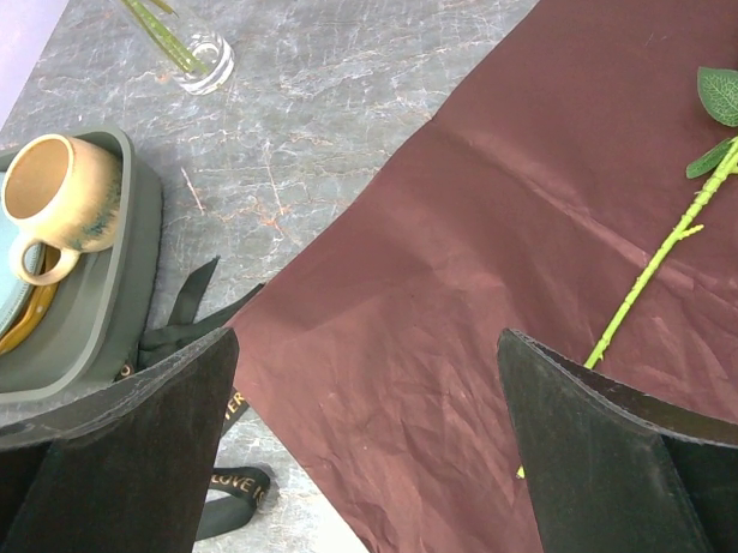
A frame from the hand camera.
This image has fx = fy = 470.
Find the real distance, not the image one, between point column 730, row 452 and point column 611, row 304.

Best guess: 0.266 meters.

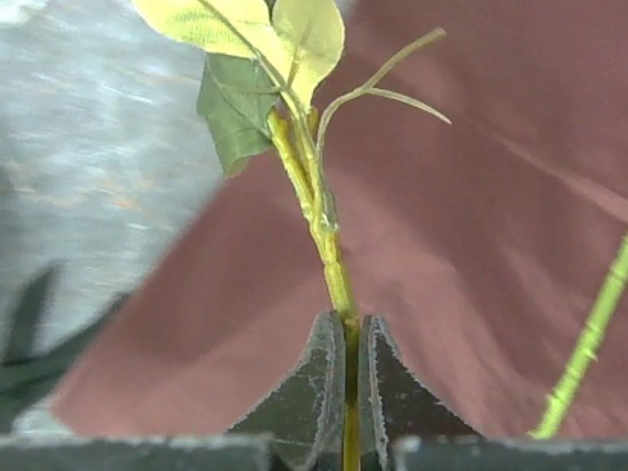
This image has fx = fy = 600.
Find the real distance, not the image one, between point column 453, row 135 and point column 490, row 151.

Best guess: 0.021 meters.

